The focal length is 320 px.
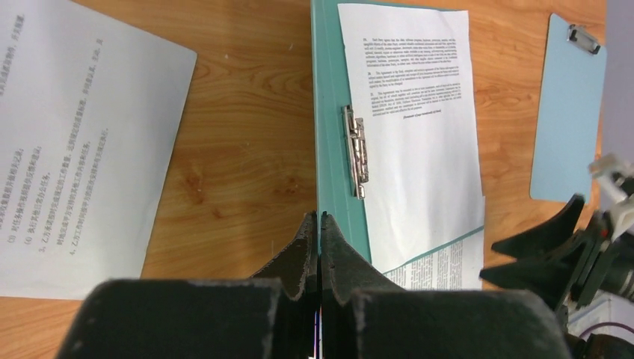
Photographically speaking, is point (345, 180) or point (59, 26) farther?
point (345, 180)

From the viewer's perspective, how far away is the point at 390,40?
365 millimetres

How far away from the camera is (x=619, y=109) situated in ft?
2.14

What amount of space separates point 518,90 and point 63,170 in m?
0.58

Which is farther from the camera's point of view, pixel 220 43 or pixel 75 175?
pixel 220 43

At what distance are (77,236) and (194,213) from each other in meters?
0.08

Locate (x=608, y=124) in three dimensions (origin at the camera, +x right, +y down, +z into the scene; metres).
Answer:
(0.598, -0.122, 0.667)

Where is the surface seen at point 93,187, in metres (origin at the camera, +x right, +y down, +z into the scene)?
(-0.173, 0.004, 0.242)

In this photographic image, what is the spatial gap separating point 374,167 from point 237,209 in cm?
15.6

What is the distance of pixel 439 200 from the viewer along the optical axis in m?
0.42

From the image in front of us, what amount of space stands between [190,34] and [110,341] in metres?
0.29

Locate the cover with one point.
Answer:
(333, 149)

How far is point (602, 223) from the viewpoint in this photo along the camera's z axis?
312mm

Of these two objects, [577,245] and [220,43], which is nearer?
[220,43]

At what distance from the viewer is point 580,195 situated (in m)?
0.37

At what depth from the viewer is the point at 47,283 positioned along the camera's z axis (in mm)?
232

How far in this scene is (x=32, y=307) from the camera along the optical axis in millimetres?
229

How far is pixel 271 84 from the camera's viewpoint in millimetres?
305
